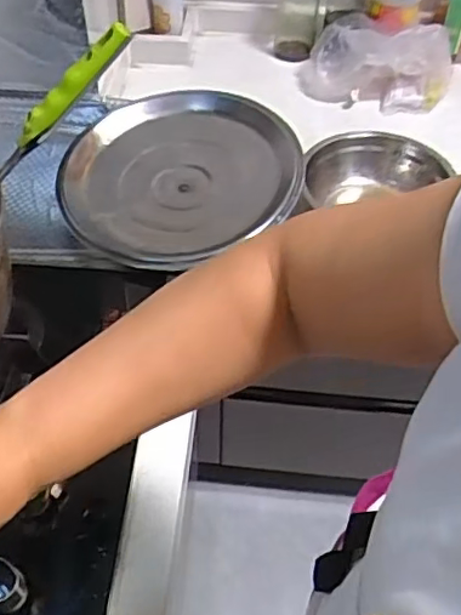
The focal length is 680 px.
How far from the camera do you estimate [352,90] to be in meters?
1.303

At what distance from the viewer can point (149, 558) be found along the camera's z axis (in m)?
0.686

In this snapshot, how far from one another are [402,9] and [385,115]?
0.182 meters

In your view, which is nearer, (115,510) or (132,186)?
(115,510)

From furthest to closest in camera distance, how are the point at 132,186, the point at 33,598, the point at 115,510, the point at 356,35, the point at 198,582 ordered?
the point at 198,582, the point at 356,35, the point at 132,186, the point at 115,510, the point at 33,598

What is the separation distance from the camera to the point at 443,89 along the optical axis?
1293 millimetres

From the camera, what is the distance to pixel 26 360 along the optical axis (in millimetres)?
844

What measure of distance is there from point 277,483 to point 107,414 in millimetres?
1446

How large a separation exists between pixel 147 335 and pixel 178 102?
85.7 cm

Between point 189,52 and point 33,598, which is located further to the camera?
point 189,52

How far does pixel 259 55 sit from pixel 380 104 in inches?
12.75

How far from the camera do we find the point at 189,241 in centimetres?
99.7

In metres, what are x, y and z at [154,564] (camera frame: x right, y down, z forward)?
(-0.078, 0.265, 0.682)

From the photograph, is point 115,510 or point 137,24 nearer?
point 115,510

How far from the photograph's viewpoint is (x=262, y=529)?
5.597ft

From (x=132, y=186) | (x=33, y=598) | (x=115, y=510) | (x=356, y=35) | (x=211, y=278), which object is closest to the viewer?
(x=211, y=278)

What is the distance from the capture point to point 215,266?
464 millimetres

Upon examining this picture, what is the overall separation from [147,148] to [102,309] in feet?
1.198

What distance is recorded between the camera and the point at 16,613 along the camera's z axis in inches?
25.03

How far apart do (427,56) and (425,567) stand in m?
1.130

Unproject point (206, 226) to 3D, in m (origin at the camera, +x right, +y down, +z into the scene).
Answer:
(-0.036, -0.120, 1.014)

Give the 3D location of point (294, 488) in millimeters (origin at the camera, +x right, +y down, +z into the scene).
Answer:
(169, 483, 1787)

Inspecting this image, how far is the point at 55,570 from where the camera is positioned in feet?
2.214
